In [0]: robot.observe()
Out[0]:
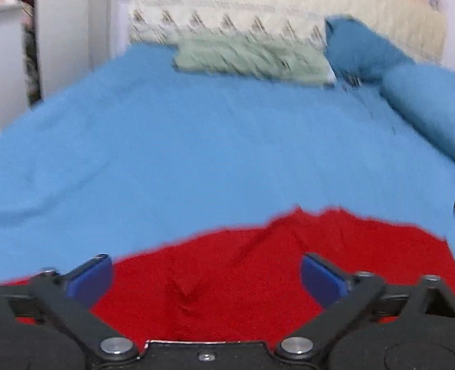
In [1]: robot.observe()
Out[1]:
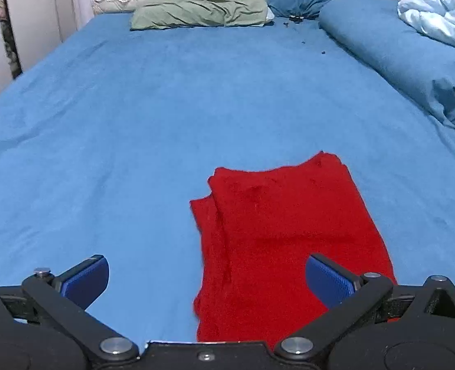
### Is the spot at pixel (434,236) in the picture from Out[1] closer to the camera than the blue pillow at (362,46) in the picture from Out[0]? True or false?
true

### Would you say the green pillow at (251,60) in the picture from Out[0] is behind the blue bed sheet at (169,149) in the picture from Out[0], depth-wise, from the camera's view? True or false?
true

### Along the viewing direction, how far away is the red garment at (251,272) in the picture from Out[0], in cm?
34.4

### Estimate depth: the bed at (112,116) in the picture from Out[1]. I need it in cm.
58.3

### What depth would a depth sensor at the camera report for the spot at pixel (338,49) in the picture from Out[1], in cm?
102.7

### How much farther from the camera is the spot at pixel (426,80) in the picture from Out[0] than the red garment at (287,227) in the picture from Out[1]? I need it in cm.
51.9

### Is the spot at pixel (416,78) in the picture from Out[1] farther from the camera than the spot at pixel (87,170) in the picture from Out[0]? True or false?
true

